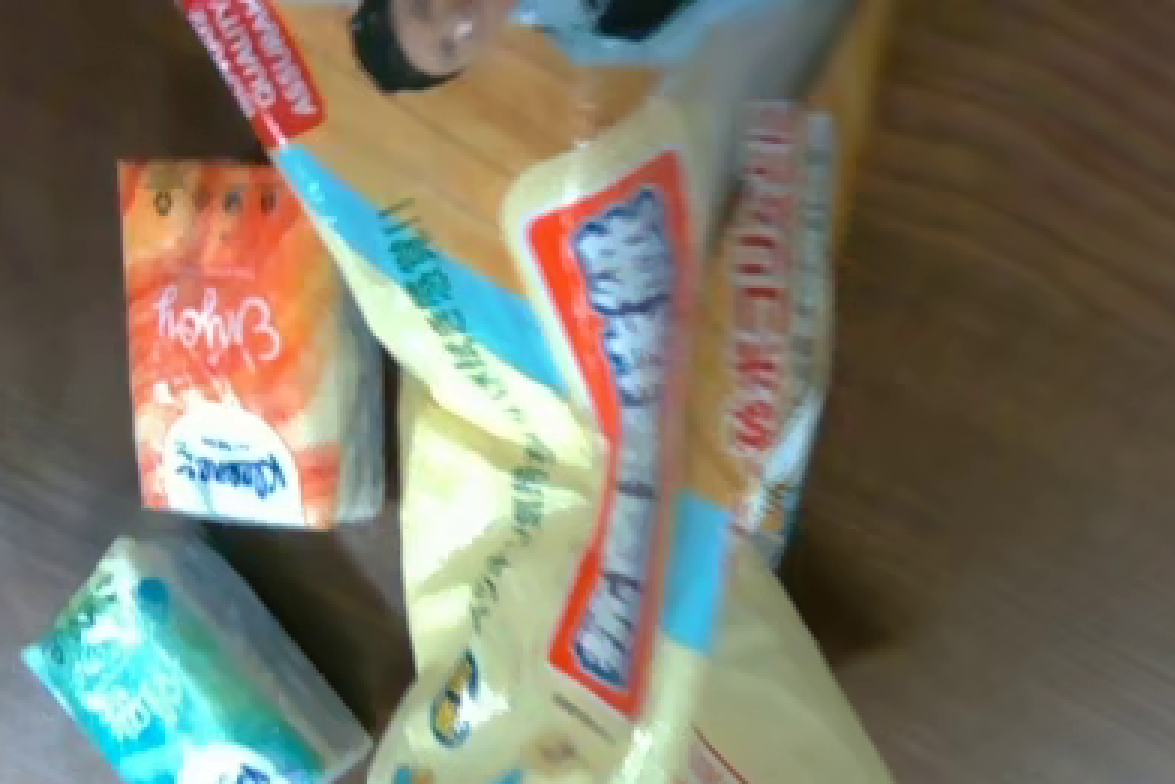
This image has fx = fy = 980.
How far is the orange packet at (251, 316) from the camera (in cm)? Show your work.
Actual size ~ 7.4 cm
Opposite edges: (242, 165), (264, 525)
Apparent size = sqrt((264 - 242)**2 + (525 - 165)**2) = 361 px
Distance from the camera = focal length * actual size / apparent size = 980 * 7.4 / 361 = 20.1 cm
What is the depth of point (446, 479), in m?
0.20
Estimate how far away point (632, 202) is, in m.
0.15
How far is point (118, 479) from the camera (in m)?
0.25
